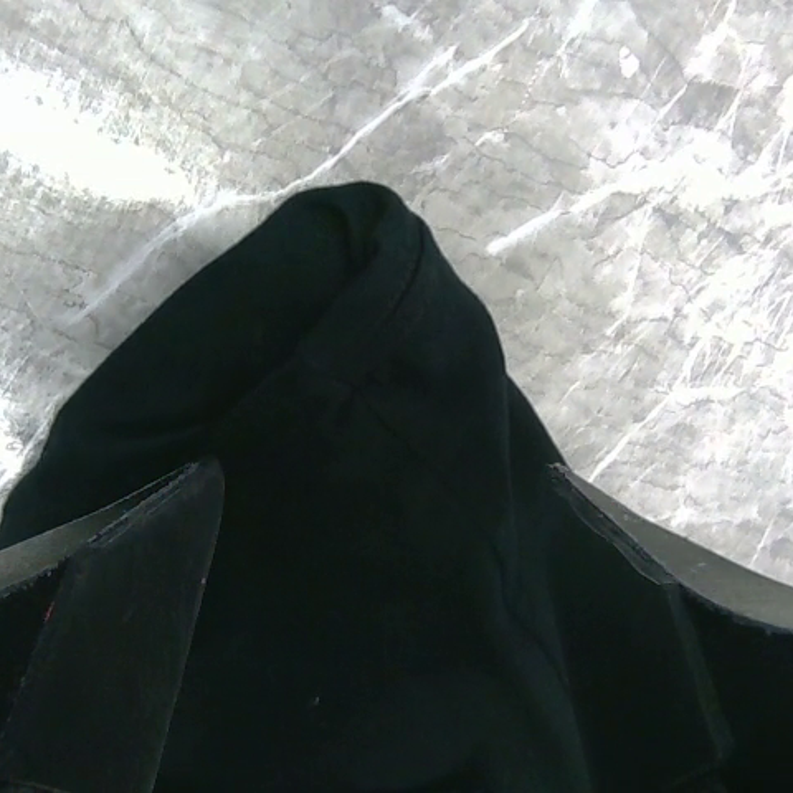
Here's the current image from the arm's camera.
Operator: How far do the arm's fingertips sit from the black cloth @ (427, 618)?
Robot: roughly 0.060m
